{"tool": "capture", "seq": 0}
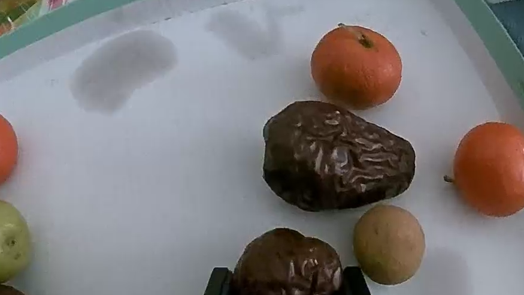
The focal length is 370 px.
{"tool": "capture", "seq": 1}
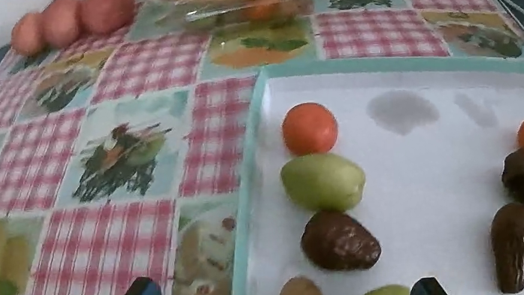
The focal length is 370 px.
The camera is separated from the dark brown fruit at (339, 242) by 8 in.
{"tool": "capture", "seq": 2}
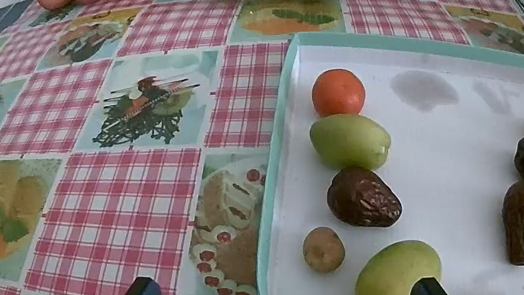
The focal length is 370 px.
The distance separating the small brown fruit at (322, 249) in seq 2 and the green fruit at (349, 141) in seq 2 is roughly 3 in.
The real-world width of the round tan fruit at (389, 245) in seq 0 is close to 1 in.
